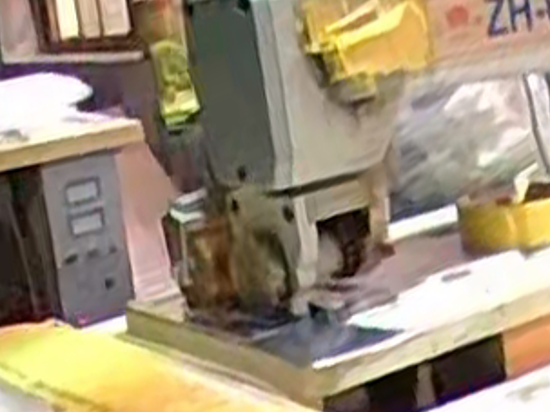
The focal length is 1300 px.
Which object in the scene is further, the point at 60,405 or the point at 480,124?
the point at 480,124

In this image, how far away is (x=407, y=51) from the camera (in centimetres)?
78.8

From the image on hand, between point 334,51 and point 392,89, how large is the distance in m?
0.05

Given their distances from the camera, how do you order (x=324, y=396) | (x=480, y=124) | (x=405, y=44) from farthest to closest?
(x=480, y=124) → (x=405, y=44) → (x=324, y=396)

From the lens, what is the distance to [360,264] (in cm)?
81.6

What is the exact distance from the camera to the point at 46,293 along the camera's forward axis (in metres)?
2.80

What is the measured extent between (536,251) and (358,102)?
176 millimetres

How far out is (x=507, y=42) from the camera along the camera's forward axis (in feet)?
2.73

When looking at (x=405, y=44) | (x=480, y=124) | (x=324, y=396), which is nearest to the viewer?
(x=324, y=396)

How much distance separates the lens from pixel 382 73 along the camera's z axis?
2.521 ft

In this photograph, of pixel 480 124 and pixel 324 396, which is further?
pixel 480 124

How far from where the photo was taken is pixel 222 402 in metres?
0.71

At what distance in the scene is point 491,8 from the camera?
2.704 ft

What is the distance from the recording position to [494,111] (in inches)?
71.88

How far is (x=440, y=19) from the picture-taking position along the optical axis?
80.1 centimetres

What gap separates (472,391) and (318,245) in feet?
0.42

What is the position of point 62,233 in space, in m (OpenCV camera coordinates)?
(-0.439, 0.056, 2.685)

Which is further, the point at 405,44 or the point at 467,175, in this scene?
the point at 467,175

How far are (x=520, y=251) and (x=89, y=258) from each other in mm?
1731

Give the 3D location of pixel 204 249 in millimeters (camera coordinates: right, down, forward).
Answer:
(-46, 28, 840)

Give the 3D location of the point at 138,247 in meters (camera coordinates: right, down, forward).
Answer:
(-0.270, 0.083, 2.575)

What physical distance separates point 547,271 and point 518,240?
0.05m

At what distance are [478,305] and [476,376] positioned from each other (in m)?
0.04
